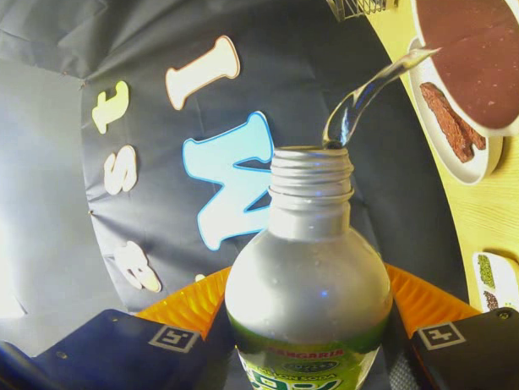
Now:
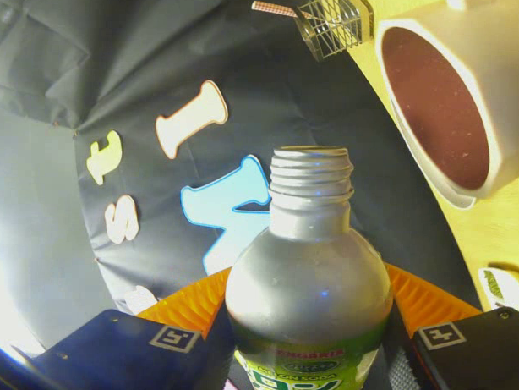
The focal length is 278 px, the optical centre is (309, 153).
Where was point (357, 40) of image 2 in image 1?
[381, 6]
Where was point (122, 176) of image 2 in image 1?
[125, 125]
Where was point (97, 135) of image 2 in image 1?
[105, 85]
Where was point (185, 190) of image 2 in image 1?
[188, 143]
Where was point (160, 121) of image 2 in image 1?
[170, 72]
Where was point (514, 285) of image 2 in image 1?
[508, 274]
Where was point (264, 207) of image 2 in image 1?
[266, 166]
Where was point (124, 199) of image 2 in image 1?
[125, 149]
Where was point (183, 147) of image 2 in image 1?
[191, 99]
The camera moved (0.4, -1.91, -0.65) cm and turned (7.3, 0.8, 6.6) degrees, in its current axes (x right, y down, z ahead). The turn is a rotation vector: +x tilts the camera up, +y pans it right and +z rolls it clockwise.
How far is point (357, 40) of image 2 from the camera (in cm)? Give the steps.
In image 1: (381, 6)
Lens distortion: too large to triangulate
Depth: about 38.4 cm
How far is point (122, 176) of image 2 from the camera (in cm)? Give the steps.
In image 1: (125, 125)
Lens distortion: too large to triangulate
Depth: about 87.3 cm
